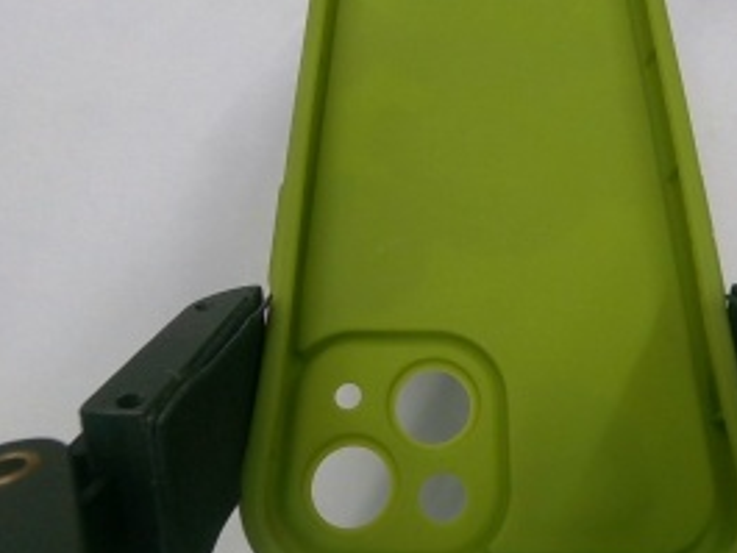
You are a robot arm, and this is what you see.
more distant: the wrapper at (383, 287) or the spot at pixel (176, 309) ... Not in this picture.
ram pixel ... Ram not visible.
